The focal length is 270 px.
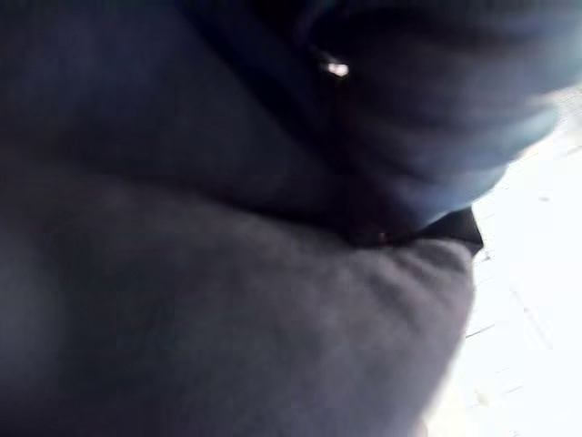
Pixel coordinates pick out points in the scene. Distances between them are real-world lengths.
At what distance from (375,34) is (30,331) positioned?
0.213 ft

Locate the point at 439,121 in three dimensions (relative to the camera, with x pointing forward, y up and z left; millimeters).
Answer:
(67, 26, -35)

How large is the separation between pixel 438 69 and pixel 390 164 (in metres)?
0.025

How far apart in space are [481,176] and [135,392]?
0.093 meters

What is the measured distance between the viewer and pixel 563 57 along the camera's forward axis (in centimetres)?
3.9

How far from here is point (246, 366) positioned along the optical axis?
0.159 feet

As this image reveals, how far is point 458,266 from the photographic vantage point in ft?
0.240

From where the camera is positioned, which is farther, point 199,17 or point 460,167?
point 460,167

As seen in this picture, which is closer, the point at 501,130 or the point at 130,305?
the point at 130,305

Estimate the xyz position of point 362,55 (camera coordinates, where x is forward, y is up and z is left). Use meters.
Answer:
(0.053, 0.034, -0.013)

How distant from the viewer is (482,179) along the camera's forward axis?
0.079 metres

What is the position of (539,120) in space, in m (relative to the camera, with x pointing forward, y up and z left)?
(0.054, 0.021, -0.048)

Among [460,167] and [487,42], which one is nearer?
[487,42]

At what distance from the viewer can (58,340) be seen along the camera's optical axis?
32mm

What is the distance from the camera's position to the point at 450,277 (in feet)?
0.229

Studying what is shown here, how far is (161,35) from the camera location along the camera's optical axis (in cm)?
4.4

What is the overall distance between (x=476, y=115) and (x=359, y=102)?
0.088ft

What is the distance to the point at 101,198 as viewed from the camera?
0.043 metres

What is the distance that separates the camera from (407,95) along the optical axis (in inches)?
2.50

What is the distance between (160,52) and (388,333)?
64mm

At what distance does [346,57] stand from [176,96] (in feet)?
0.104
